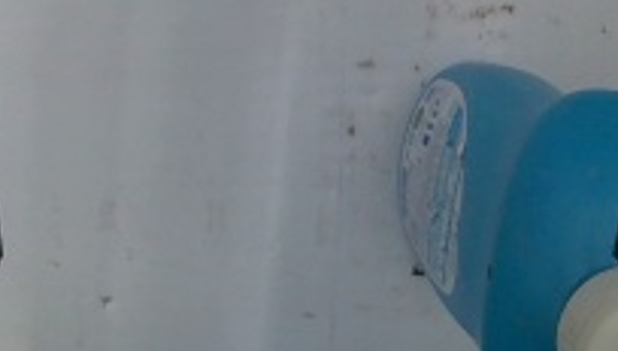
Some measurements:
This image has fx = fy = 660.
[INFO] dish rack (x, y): Can't see any dish rack.
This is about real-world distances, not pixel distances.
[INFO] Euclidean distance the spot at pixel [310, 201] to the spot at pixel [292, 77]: 0.060 m.
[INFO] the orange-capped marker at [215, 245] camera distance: Not in frame.
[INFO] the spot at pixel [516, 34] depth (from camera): 0.303 m.
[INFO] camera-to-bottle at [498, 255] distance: 0.161 m.
